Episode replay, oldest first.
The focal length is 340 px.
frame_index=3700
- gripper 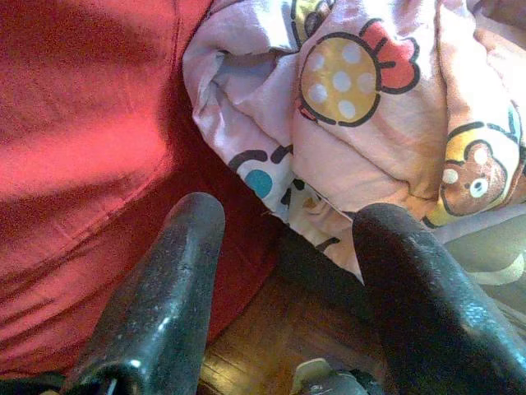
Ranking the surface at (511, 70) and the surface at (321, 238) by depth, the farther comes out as the surface at (321, 238).
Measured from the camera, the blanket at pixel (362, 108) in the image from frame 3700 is 9.6 inches away.
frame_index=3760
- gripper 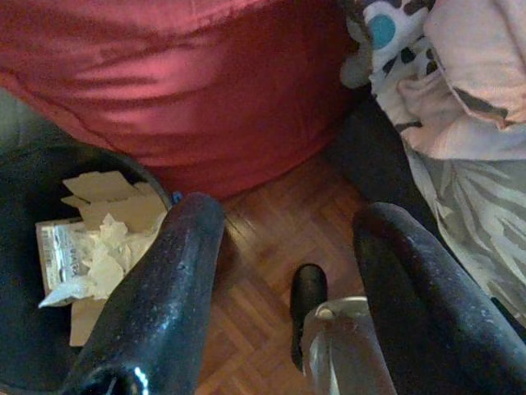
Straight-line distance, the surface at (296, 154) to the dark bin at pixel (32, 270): 16.8 inches.
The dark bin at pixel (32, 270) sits 18.5 inches from the camera.
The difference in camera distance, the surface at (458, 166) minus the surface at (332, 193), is -12.9 inches.
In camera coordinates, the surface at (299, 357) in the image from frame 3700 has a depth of 24.2 inches.
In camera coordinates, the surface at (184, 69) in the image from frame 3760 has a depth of 11.0 inches.
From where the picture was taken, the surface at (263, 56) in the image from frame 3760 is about 12.7 inches away.
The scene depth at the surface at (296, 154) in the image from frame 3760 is 21.4 inches.
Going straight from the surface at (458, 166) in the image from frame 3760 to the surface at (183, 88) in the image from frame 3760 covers 11.6 inches.
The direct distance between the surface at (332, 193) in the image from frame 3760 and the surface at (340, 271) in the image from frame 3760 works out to 6.3 inches.
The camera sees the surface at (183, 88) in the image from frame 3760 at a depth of 11.8 inches.
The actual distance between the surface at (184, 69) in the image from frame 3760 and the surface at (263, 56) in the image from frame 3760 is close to 3.3 inches.
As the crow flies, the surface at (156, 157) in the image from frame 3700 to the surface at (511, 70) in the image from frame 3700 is 10.8 inches.
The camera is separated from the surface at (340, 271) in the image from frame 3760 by 26.3 inches.
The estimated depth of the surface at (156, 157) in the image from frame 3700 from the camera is 10.7 inches.
